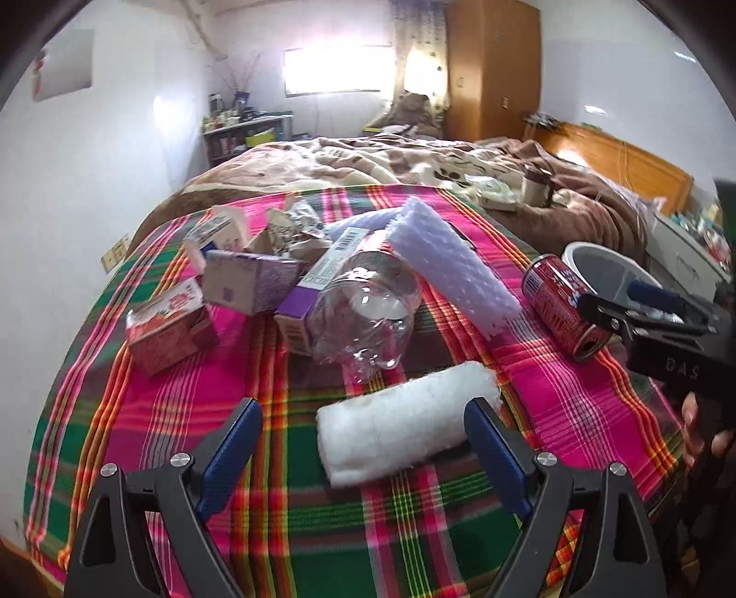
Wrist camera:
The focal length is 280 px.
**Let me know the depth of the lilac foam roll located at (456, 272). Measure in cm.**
16.6 cm

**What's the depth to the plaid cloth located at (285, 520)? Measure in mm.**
107 mm

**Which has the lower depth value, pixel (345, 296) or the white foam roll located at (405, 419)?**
the white foam roll located at (405, 419)

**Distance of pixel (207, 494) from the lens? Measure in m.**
0.060 m

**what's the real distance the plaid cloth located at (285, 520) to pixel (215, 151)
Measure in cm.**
261.4 cm

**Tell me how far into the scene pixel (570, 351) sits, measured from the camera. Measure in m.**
0.171 m

